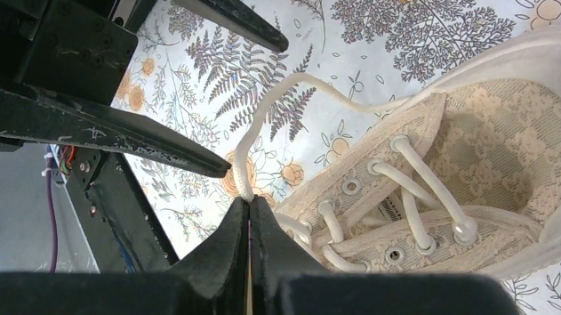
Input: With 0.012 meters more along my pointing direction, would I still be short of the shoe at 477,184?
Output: Yep.
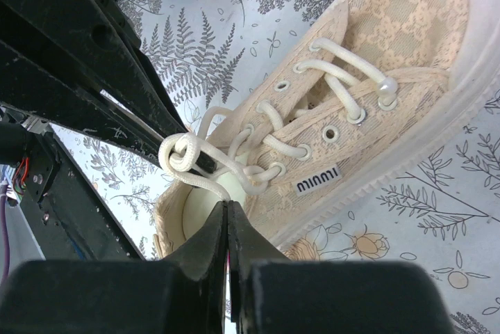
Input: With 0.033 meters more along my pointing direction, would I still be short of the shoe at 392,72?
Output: Yep.
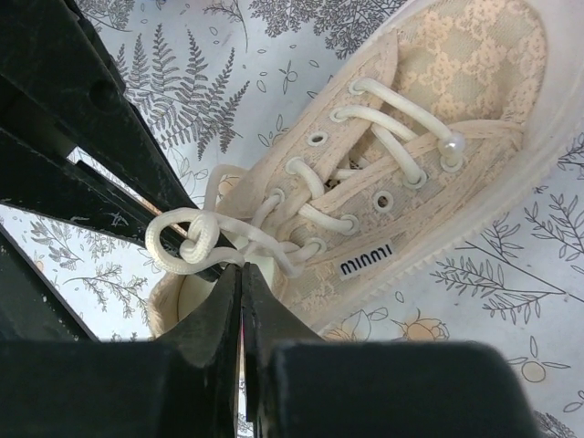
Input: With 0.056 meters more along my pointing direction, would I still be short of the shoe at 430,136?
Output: Nope.
